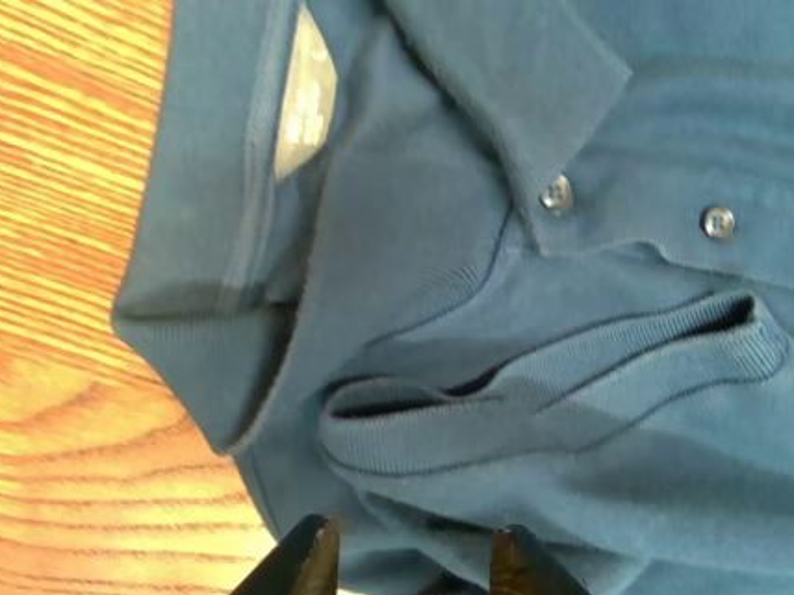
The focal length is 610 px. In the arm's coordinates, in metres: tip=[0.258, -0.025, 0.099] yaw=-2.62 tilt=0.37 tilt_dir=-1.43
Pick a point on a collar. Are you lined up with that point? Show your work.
Collar: pixel (535, 75)
Where the gripper would land: (376, 424)
Offset right in the image ≈ 0.047 m
Offset up in the image ≈ 0.102 m
Image right, in the arm's axes = (cos(yaw), sin(yaw)) = (cos(-2.62), sin(-2.62)) = (-0.867, -0.498)
Image up, in the arm's axes = (-sin(yaw), cos(yaw)) = (0.498, -0.867)
Move = offset right × image right + offset up × image up = 0.047 × (-0.867, -0.498) + 0.102 × (0.498, -0.867) = (0.010, -0.112) m
New position = tip + move = (0.258, -0.025) + (0.010, -0.112) = (0.268, -0.137) m
Distance to move = √(0.010² + (-0.112)²) = 0.112 m
Lined up (within 0.02 m)? 0.112 ≥ 0.02, so no
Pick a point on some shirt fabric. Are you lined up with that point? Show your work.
Shirt fabric: pixel (468, 362)
Where the gripper would land: (376, 424)
Offset right in the image ≈ 0.032 m
Offset up in the image ≈ 0.013 m
Image right, in the arm's axes = (cos(yaw), sin(yaw)) = (cos(-2.62), sin(-2.62)) = (-0.867, -0.498)
Image up, in the arm's axes = (-sin(yaw), cos(yaw)) = (0.498, -0.867)
Move = offset right × image right + offset up × image up = 0.032 × (-0.867, -0.498) + 0.013 × (0.498, -0.867) = (-0.021, -0.027) m
New position = tip + move = (0.258, -0.025) + (-0.021, -0.027) = (0.237, -0.052) m
Distance to move = √((-0.021)² + (-0.027)²) = 0.034 m
Lined up (within 0.02 m)? 0.034 ≥ 0.02, so no
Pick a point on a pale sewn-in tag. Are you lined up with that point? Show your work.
Pale sewn-in tag: pixel (308, 102)
Where the gripper would land: (376, 424)
Offset right in the image ≈ -0.020 m
Offset up in the image ≈ 0.092 m
Image right, in the arm's axes = (cos(yaw), sin(yaw)) = (cos(-2.62), sin(-2.62)) = (-0.867, -0.498)
Image up, in the arm's axes = (-sin(yaw), cos(yaw)) = (0.498, -0.867)
Move = offset right × image right + offset up × image up = -0.020 × (-0.867, -0.498) + 0.092 × (0.498, -0.867) = (0.063, -0.070) m
New position = tip + move = (0.258, -0.025) + (0.063, -0.070) = (0.321, -0.095) m
Distance to move = √(0.063² + (-0.070)²) = 0.094 m
Lined up (within 0.02 m)? 0.094 ≥ 0.02, so no
